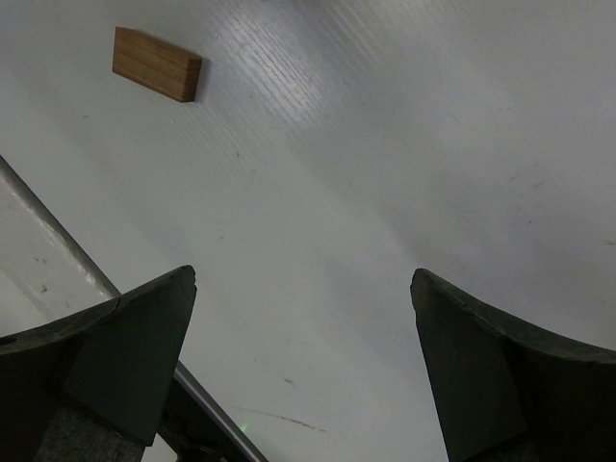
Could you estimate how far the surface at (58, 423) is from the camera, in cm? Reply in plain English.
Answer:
Relative to the camera, the surface at (58, 423) sits at a depth of 7.2 cm.
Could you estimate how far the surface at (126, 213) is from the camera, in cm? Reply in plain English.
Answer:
Relative to the camera, the surface at (126, 213) sits at a depth of 31.9 cm.
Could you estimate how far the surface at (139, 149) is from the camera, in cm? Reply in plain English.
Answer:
Relative to the camera, the surface at (139, 149) sits at a depth of 29.2 cm.
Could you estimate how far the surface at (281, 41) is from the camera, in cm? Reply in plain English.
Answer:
Relative to the camera, the surface at (281, 41) sits at a depth of 23.0 cm.
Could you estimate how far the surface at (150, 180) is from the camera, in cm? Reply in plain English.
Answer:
Relative to the camera, the surface at (150, 180) sits at a depth of 29.9 cm.
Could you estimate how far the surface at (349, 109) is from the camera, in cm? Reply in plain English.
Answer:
Relative to the camera, the surface at (349, 109) sits at a depth of 23.0 cm.
